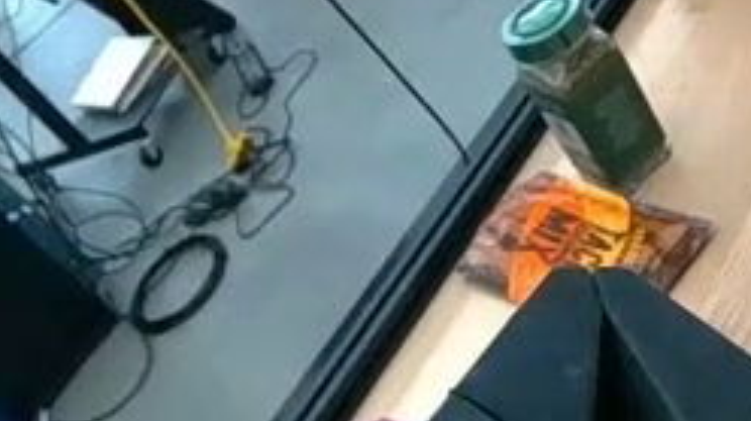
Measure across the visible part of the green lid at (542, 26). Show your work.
True size ≈ 4.1 cm
Edges: (508, 50), (579, 3)
Apparent size = √((579 − 508)² + (50 − 3)²) = 85 px
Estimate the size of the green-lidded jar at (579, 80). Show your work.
True size ≈ 11.2 cm
Edges: (531, 2), (640, 180)
Apparent size = √((640 − 531)² + (180 − 2)²) = 209 px
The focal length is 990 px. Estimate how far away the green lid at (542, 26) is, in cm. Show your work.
Depth = focal length × true size ÷ apparent size = 990 × 4.1 ÷ 85 = 47.8 cm
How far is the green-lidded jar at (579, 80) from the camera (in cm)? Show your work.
Depth = focal length × true size ÷ apparent size = 990 × 11.2 ÷ 209 = 53.1 cm
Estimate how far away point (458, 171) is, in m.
0.596
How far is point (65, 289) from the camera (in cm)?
243.5
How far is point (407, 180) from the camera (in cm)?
232.8
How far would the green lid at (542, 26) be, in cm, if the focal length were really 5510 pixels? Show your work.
Depth = focal length × true size ÷ apparent size = 5510 × 4.1 ÷ 85 = 265.8 cm
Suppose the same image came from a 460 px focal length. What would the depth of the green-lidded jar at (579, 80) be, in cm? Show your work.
Depth = focal length × true size ÷ apparent size = 460 × 11.2 ÷ 209 = 24.7 cm
